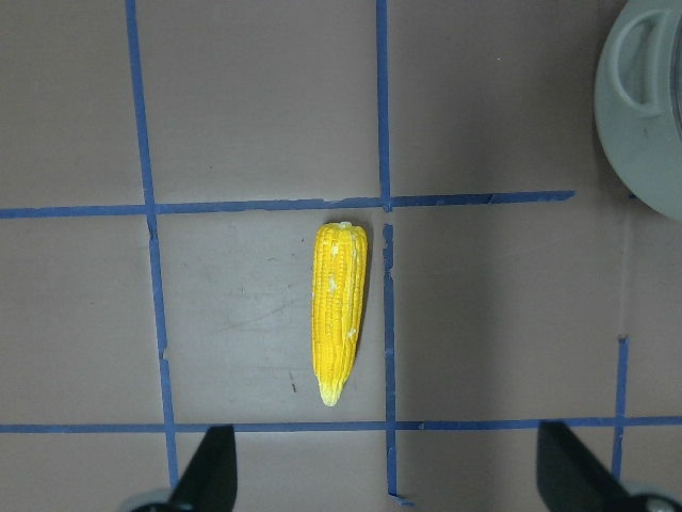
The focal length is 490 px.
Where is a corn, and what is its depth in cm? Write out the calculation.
Position in the image: (339, 256)
Edges: (329, 405), (342, 221)
Apparent size = √((342 − 329)² + (405 − 221)²) = 184 px
Real size ≈ 18.3 cm
Distance from the camera = focal length × real size / apparent size = 490 × 18.3 / 184 = 48.7 cm
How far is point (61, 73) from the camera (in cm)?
47.6
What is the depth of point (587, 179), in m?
0.477
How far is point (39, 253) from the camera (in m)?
0.506
